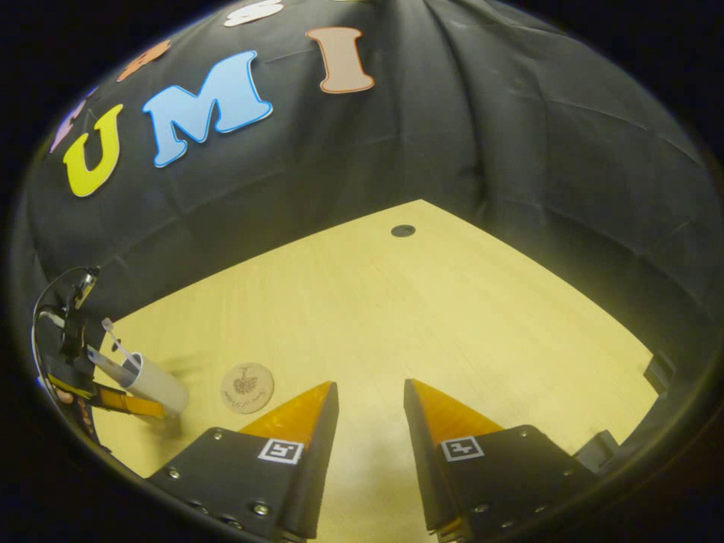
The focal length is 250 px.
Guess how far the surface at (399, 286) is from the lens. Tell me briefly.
The z-distance from the camera to the surface at (399, 286) is 38.4 cm.
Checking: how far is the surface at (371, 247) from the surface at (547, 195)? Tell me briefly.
Measured point to point, the surface at (371, 247) and the surface at (547, 195) are 47.9 cm apart.
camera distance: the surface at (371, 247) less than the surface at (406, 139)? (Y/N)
Y
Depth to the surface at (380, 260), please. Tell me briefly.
The surface at (380, 260) has a depth from the camera of 45.8 cm.
